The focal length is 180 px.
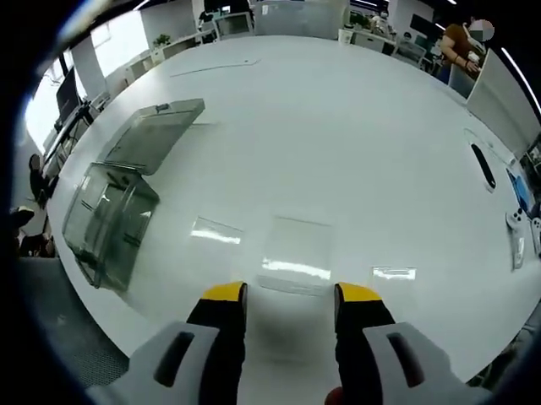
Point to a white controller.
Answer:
(517,229)

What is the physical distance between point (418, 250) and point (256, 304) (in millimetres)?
149

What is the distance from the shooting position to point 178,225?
0.470 ft

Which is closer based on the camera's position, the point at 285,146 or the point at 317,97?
the point at 285,146

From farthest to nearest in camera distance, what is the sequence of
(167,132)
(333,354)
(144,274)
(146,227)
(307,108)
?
(307,108) > (167,132) > (146,227) > (144,274) > (333,354)

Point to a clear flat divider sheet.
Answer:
(296,253)

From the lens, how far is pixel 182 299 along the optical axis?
0.11m

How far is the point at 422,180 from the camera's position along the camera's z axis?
0.17 meters

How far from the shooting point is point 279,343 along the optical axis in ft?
0.33

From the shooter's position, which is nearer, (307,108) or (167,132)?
(167,132)

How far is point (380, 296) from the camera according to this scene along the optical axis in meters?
0.11

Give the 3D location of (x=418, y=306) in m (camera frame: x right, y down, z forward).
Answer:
(0.119, 0.090, 0.105)

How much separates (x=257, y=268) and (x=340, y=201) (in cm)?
9.1

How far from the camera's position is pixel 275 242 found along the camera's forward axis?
0.14 m

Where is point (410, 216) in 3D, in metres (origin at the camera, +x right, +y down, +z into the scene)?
(0.125, 0.011, 0.145)

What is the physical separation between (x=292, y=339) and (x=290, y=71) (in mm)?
428

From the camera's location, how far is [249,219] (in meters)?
0.15

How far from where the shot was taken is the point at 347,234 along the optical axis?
13.9 centimetres

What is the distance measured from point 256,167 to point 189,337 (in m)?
0.15

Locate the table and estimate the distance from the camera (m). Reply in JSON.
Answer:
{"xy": [355, 110], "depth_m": 0.224}
